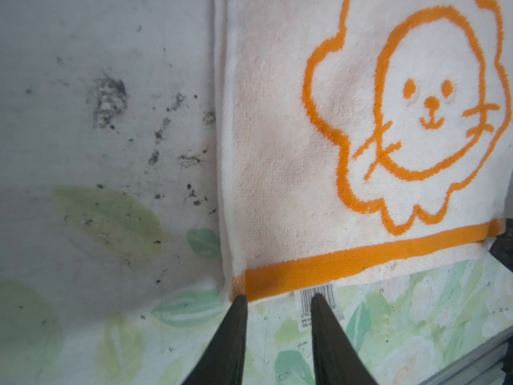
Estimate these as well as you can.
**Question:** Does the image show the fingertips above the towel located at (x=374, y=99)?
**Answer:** No.

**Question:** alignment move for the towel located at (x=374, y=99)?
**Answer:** Right: 49 mm / up: 75 mm.

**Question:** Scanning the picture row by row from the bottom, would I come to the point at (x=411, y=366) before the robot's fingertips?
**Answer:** Yes.

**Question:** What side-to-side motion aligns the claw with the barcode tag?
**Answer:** Right: 16 mm.

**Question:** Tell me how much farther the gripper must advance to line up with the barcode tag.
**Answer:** 31 mm.

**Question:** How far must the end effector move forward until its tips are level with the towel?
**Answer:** 54 mm.

